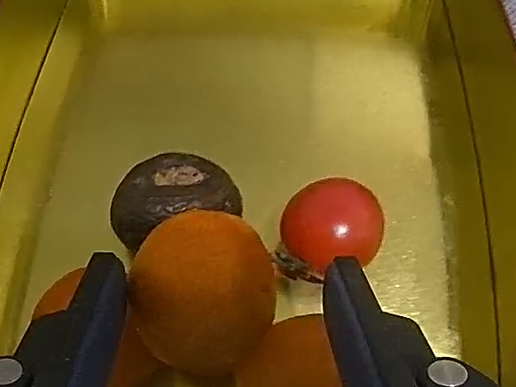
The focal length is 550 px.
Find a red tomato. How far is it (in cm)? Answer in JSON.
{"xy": [332, 220], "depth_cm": 15.2}
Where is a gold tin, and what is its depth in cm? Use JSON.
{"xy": [512, 93], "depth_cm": 15.9}
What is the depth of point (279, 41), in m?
0.227
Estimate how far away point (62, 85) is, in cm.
21.7
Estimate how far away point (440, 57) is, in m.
0.221
